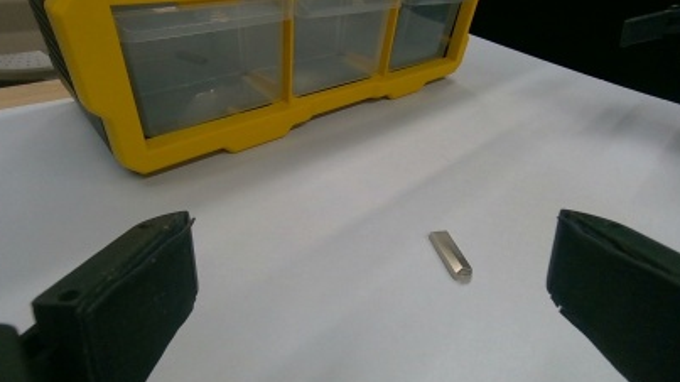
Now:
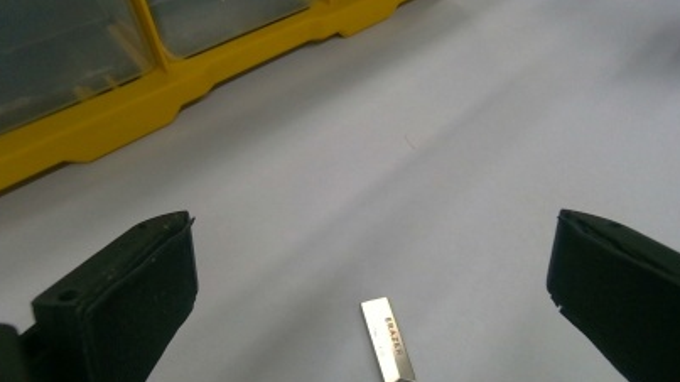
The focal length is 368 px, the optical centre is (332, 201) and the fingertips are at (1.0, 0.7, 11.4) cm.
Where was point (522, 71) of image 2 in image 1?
[514, 125]
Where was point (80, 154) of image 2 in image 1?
[230, 146]
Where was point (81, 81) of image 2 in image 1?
[232, 104]
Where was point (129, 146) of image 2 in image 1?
[256, 147]
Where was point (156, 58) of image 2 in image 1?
[285, 92]
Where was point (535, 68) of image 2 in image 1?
[522, 124]
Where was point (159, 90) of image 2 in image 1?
[283, 112]
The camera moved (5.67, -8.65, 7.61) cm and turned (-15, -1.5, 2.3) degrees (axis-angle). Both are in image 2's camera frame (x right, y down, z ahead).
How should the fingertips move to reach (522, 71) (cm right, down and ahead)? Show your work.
In image 1: (514, 125)
Lens distortion: small
Without the rotation = (514, 125) rotated by (15, 1.5, -2.3) degrees = (540, 5)
Shift in y = 5 − 71 = -66 px
Pixels from centre = 5 − 201 = -196 px
Depth = (focal length × move down − pixels from centre × move ahead) ÷ shift = (368 × (-8.65) − (-196) × 7.61) ÷ (-66) = (-3183.2 − (-1491.56)) ÷ (-66) = -1691.64 ÷ (-66) = 25.6 cm
Right of the camera = (x − centre x) × depth ÷ focal length = (522 − 332) × 25.6 ÷ 368 = 13.2 cm
Down from the camera = (y − centre y) × depth ÷ focal length = (71 − 201) × 25.6 ÷ 368 = -9.0 cm
Offset = (right, down, depth) − fingertips = (13.2, -9.0, 25.6) − (1.0, 0.7, 11.4) = (12.2, -9.7, 14.2) cm
Is that point where the fingertips would close? no
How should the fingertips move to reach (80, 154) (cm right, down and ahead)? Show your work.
In image 1: (230, 146)
Lens distortion: small
Without the rotation = (230, 146) rotated by (15, 1.5, -2.3) degrees = (229, 46)
Shift in x = 229 − 80 = 149 px
Pixels from centre = 229 − 332 = -103 px
Depth = (focal length × move right − pixels from centre × move ahead) ÷ shift = (368 × 5.67 − (-103) × 7.61) ÷ 149 = (2086.56 − (-783.83)) ÷ 149 = 2870.39 ÷ 149 = 19.3 cm
Right of the camera ≈ -13.4 cm
Down from the camera ≈ -2.5 cm
Offset = (right, down, depth) − fingertips = (-13.4, -2.5, 19.3) − (1.0, 0.7, 11.4) = (-14.4, -3.2, 7.9) cm
Is that point where the fingertips would close? no
